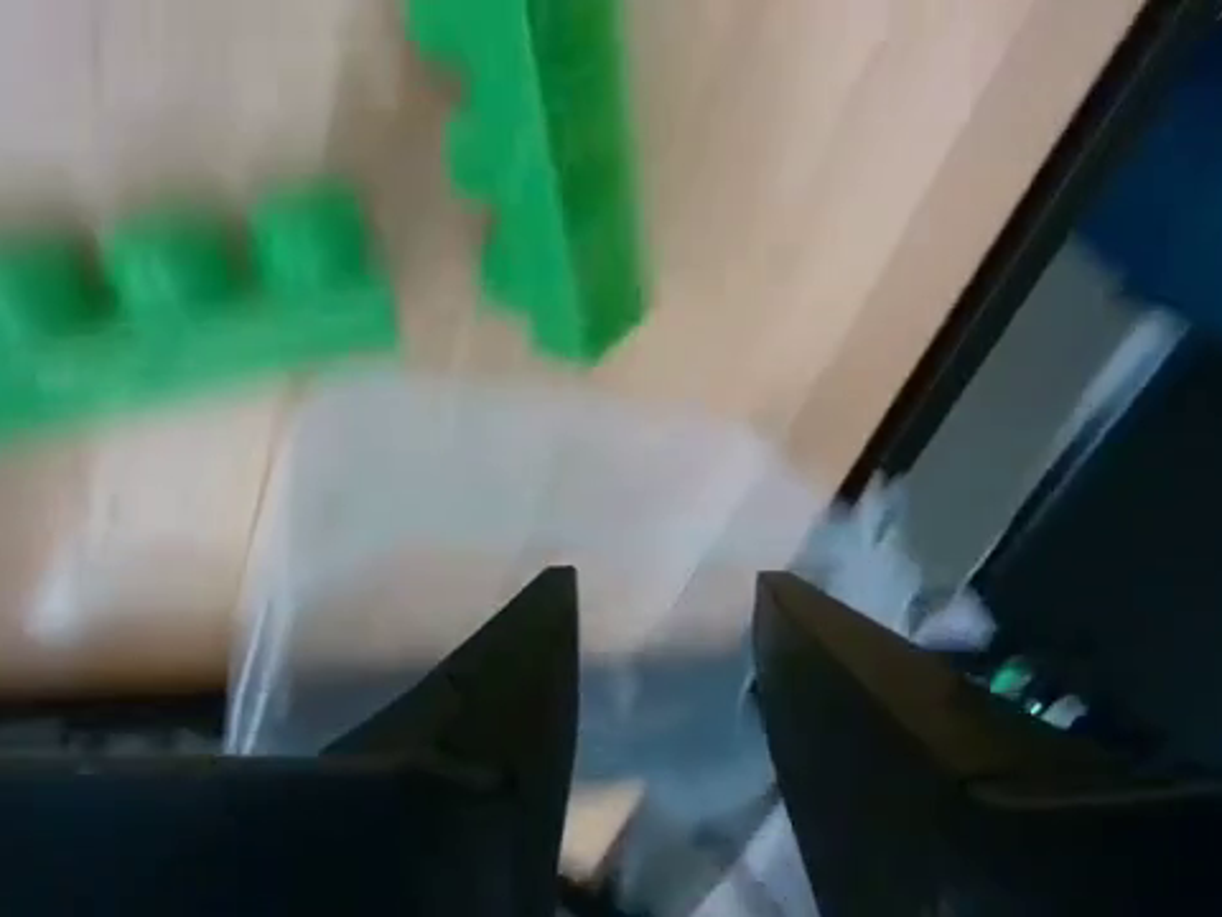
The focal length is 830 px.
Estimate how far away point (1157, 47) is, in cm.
25.9
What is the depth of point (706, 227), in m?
0.25
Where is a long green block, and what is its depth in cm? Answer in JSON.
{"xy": [57, 332], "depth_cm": 17.7}
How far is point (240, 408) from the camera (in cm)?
23.4
